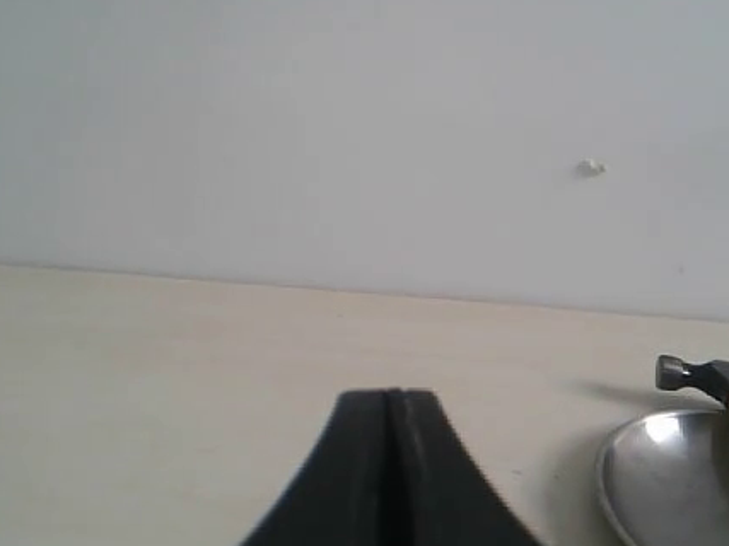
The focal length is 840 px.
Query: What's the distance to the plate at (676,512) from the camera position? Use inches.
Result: The camera is 18.5 in from the plate at (676,512).
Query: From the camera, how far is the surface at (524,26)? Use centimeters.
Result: I'd estimate 60.6 cm.
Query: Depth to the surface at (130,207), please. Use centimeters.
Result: Somewhere near 69.8 cm.
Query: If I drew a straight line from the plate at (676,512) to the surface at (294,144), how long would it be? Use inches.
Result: Roughly 14.9 in.
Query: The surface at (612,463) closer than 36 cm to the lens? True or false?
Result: false
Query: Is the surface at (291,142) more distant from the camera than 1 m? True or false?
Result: false
